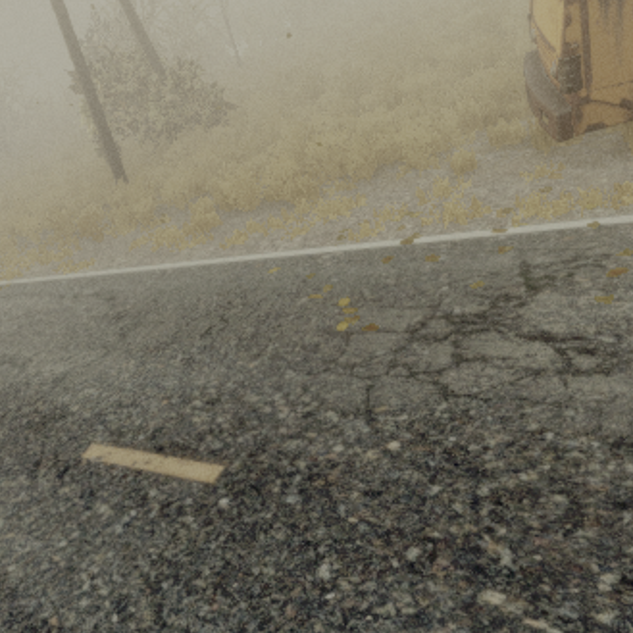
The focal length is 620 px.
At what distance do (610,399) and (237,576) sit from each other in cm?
248

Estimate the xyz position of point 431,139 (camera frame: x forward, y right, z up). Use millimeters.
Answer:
(9441, 1528, 2441)

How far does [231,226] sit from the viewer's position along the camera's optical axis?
9.73 metres

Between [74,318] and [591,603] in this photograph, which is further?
[74,318]

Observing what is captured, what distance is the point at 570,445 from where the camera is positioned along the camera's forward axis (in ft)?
12.4

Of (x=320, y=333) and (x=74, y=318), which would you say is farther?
(x=74, y=318)

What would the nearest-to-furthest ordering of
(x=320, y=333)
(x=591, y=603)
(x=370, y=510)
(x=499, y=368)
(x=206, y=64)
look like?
(x=591, y=603), (x=370, y=510), (x=499, y=368), (x=320, y=333), (x=206, y=64)

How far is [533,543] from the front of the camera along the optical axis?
327 cm

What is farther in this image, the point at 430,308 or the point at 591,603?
the point at 430,308

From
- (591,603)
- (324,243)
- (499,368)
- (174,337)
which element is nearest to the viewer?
(591,603)

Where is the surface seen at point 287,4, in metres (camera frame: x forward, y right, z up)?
(26.48, -1.41, 12.43)

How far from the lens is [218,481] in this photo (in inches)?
169

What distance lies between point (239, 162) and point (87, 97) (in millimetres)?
4038

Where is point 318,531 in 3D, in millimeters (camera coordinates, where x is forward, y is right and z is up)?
(3676, 2, -1312)

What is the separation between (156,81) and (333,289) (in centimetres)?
1093

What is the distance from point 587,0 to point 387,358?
4169mm

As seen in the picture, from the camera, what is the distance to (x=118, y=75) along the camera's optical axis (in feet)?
54.4

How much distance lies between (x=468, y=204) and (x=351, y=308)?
8.25ft

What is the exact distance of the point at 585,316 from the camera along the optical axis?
484 centimetres

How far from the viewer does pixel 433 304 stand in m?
5.59

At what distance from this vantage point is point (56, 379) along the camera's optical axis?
21.2 feet

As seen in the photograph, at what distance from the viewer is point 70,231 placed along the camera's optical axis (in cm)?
1243

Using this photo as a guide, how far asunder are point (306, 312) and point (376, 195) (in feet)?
10.7
